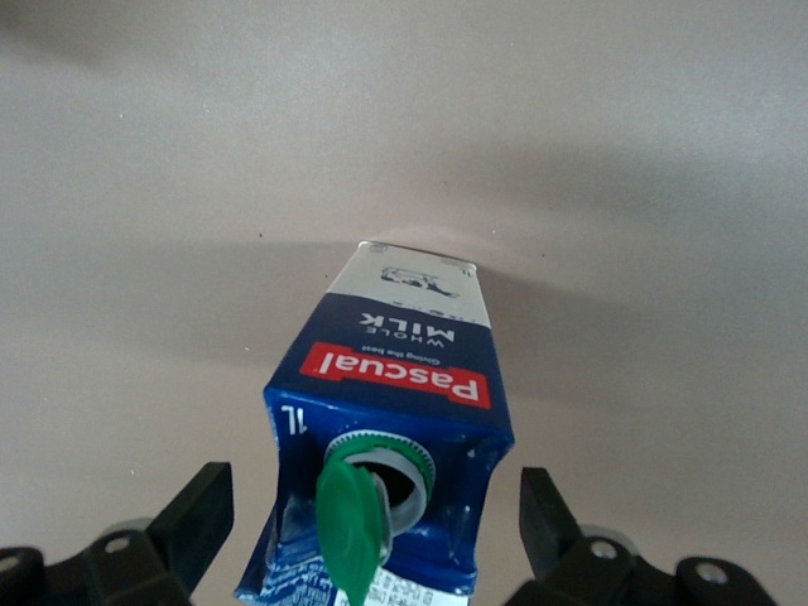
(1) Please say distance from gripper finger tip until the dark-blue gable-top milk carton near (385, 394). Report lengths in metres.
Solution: 0.050
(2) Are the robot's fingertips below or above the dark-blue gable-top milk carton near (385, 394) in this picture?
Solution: below
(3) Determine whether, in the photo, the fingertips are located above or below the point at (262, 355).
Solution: below
